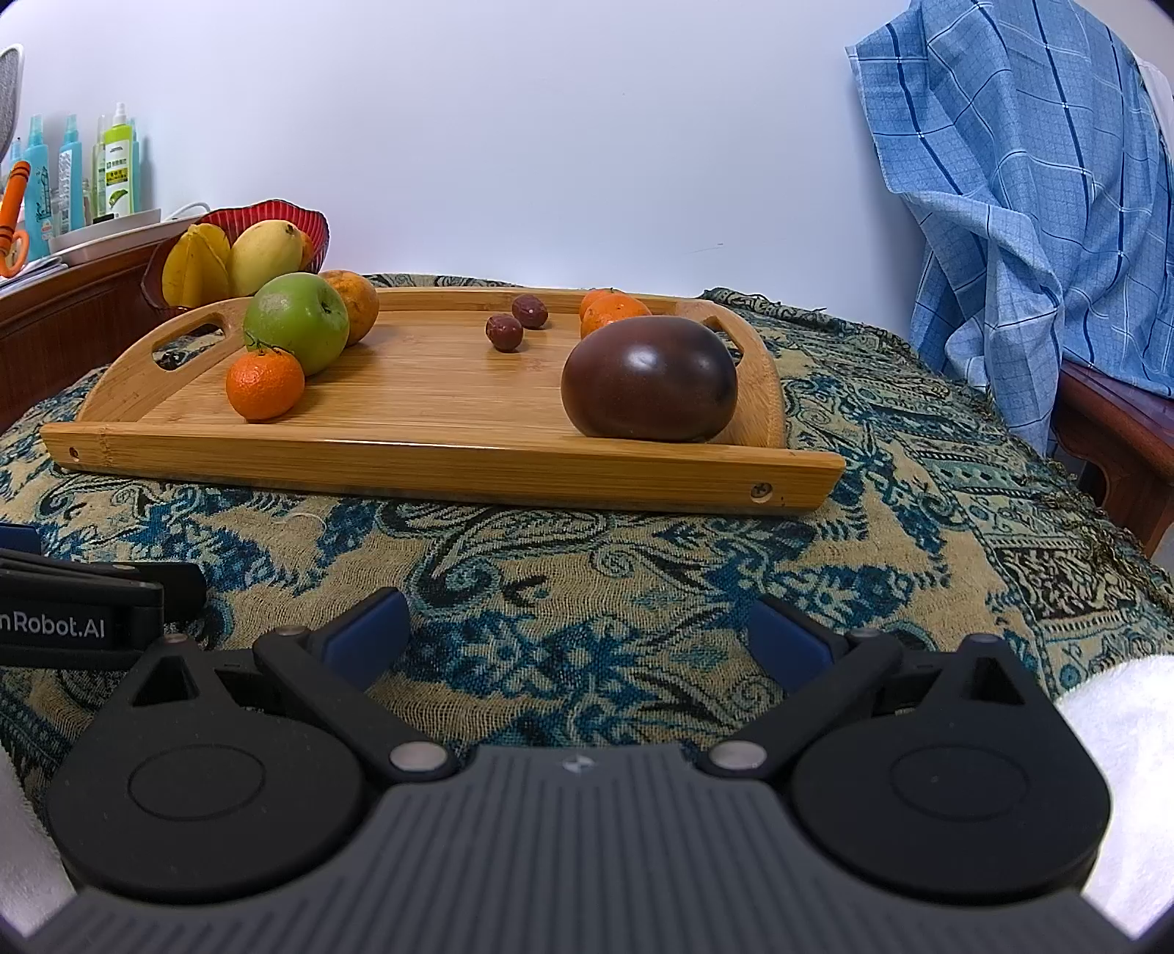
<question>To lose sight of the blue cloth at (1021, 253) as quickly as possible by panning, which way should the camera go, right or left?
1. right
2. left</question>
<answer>2</answer>
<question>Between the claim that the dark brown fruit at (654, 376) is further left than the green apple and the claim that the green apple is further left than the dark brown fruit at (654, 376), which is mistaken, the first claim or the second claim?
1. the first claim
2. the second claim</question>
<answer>1</answer>
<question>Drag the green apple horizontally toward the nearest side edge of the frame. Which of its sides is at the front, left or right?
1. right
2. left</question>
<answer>2</answer>
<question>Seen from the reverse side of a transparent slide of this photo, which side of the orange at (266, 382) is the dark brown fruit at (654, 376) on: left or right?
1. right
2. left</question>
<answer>2</answer>
